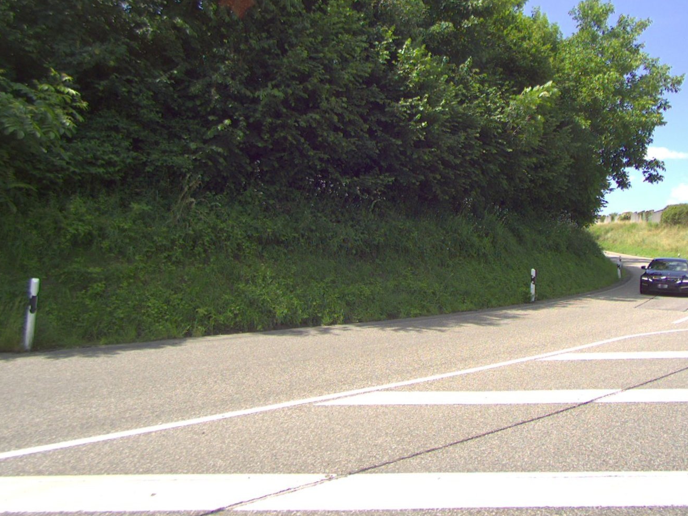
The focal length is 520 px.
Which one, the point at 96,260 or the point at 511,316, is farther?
the point at 511,316

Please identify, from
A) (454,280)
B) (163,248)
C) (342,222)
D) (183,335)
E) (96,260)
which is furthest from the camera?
(454,280)

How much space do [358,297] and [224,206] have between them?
3.89m

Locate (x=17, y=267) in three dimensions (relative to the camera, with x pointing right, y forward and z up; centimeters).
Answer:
(-576, 921, -17)

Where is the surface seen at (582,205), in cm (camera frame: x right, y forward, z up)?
(1372, 2936, 292)

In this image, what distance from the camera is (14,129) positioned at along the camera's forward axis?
9771 millimetres

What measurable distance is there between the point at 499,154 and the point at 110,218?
560 inches

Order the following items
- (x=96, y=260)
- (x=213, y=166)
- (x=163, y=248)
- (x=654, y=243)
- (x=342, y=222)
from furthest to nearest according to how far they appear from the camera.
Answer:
(x=654, y=243) → (x=342, y=222) → (x=213, y=166) → (x=163, y=248) → (x=96, y=260)

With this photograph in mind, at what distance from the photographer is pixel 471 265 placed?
1713cm

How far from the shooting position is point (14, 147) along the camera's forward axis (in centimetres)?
1005

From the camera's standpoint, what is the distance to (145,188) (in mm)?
11805

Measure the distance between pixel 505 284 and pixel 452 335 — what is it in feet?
28.1

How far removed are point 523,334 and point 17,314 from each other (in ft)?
28.8

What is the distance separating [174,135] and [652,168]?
2610 centimetres

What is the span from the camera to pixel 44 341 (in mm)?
7987

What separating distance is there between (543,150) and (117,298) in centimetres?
1902

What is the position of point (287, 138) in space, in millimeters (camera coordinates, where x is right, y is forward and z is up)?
(-1422, 13145, 2924)

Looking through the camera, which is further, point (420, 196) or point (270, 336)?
point (420, 196)

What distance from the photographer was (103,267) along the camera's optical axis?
996cm

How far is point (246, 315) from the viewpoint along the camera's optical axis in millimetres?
10608

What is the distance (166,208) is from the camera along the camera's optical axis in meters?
12.0

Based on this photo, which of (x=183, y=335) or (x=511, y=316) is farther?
(x=511, y=316)

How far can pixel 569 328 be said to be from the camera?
10.5 metres
